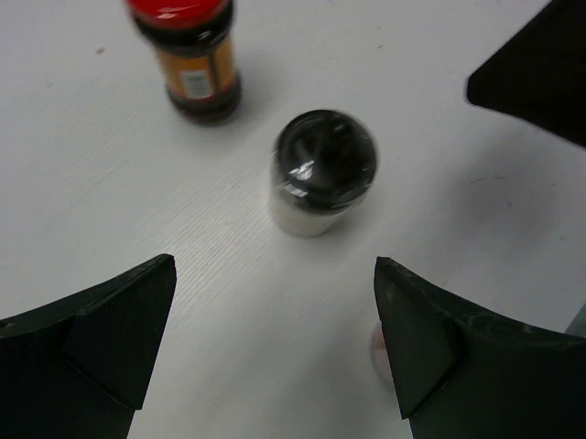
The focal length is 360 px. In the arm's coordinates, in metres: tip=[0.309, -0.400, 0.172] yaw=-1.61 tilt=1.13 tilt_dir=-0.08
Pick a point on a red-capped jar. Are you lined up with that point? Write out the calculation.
Red-capped jar: pixel (188, 32)
Where the gripper would land if lowered vertically: (263, 288)
Error right in the picture ≈ -0.050 m
Error up in the picture ≈ 0.137 m
Picture right, in the arm's axes = (cos(yaw), sin(yaw)) = (cos(-1.61), sin(-1.61)) = (-0.039, -0.999)
Picture up, in the arm's axes = (-sin(yaw), cos(yaw)) = (0.999, -0.039)
Move = error right × picture right + error up × picture up = -0.050 × (-0.039, -0.999) + 0.137 × (0.999, -0.039) = (0.139, 0.045) m
Goal = tip + move = (0.309, -0.400) + (0.139, 0.045) = (0.448, -0.355) m
Distance to move = √(0.139² + 0.045²) = 0.146 m
Lined up (within 0.02 m)? 0.146 ≥ 0.02, so no
